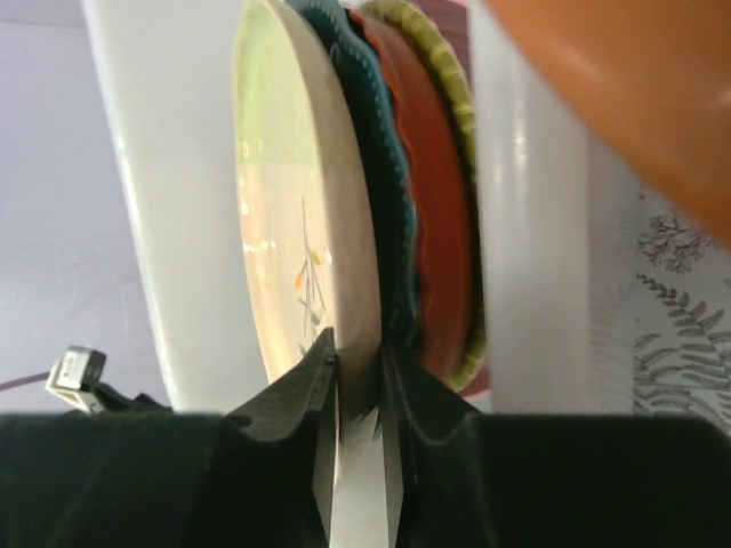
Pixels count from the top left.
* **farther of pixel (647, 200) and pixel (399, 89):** Pixel (647, 200).
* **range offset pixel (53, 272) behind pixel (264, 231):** 354 millimeters.
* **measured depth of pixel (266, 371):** 335 millimeters.
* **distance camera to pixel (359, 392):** 123 millimeters.
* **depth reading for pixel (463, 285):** 137 millimeters.
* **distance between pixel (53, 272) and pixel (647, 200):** 719 millimeters.
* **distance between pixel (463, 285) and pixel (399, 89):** 60 millimeters.
